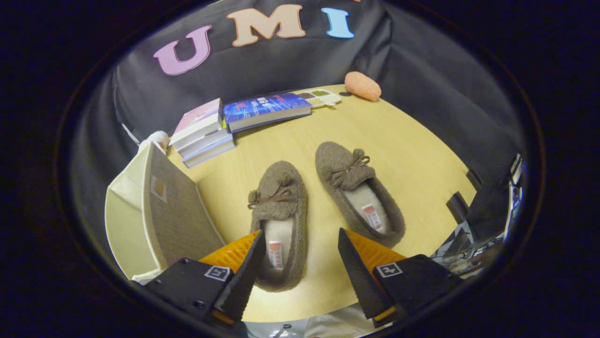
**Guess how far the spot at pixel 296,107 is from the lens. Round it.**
41 cm

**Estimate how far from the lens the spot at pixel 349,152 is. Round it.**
26 cm

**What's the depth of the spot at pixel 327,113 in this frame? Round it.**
45 cm

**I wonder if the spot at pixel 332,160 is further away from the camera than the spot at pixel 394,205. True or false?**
true

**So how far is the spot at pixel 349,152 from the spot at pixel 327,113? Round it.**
27 cm

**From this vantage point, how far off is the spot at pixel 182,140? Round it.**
30 cm

